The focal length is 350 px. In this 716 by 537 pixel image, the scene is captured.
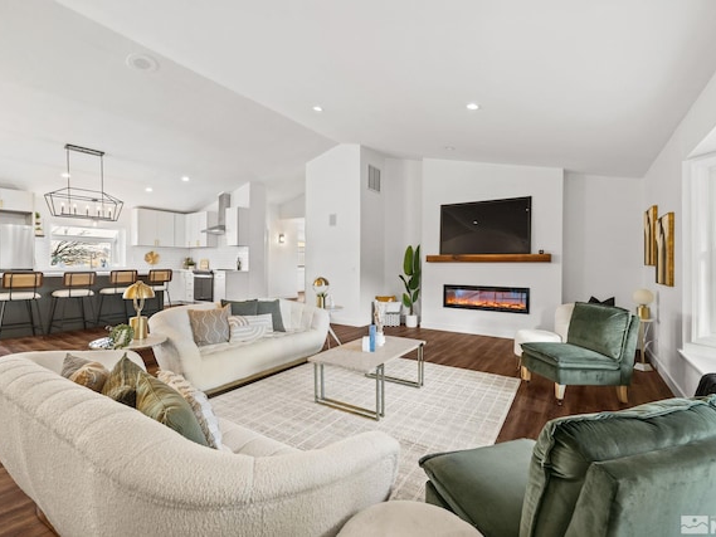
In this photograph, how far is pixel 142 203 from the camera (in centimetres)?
796

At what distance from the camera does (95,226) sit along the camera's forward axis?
765cm

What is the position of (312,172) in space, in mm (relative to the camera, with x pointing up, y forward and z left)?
(1934, 7047, 919)

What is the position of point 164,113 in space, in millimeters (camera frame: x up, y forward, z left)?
(2148, 4815, 2692)

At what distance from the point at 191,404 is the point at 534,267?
17.6 ft

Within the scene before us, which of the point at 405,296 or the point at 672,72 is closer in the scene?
the point at 672,72

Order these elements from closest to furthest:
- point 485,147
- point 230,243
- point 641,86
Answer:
point 641,86 < point 485,147 < point 230,243

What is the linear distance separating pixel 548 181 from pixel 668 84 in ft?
10.1

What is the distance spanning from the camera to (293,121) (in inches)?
215

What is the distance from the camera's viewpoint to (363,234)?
6411 millimetres

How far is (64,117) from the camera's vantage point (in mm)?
4628

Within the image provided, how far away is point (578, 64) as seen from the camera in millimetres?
2311

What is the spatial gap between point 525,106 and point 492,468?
2.97m

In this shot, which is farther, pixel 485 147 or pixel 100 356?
pixel 485 147

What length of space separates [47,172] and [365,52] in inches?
253

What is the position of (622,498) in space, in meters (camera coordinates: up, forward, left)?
(-0.49, 0.74, -0.56)

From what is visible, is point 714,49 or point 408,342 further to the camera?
point 408,342

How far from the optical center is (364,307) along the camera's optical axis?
6.50m

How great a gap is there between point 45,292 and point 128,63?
3.62 metres

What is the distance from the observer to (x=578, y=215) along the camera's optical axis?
5537 mm

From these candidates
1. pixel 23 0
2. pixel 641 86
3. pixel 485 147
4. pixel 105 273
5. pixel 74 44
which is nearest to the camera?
pixel 641 86

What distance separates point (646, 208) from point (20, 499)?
678cm

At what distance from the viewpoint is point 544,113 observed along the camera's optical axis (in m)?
3.17
